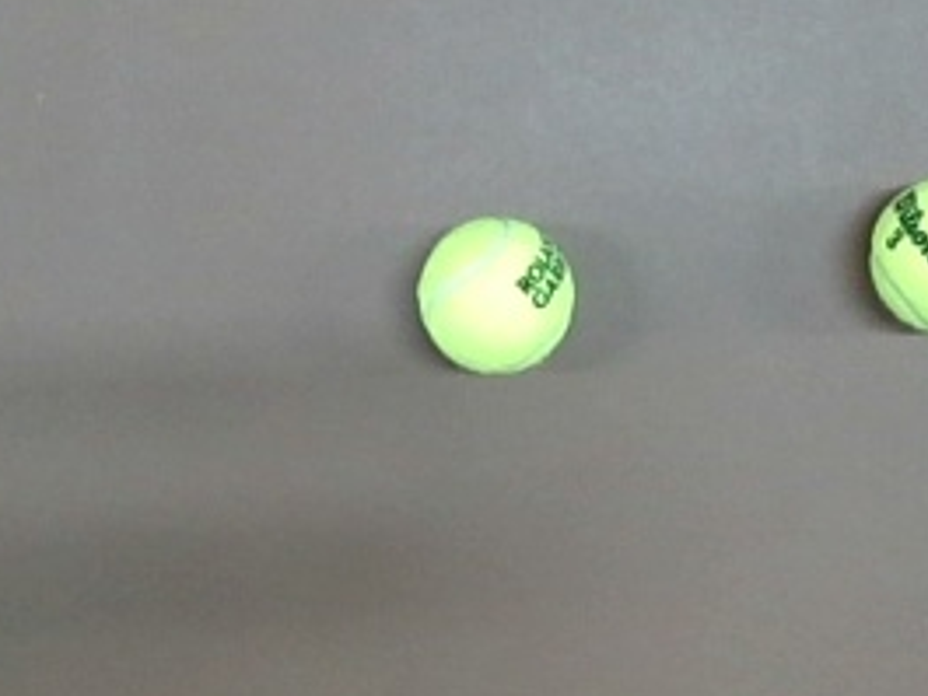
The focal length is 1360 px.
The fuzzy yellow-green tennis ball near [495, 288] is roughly 6.5 cm across.
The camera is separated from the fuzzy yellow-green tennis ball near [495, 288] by 55.9 cm.
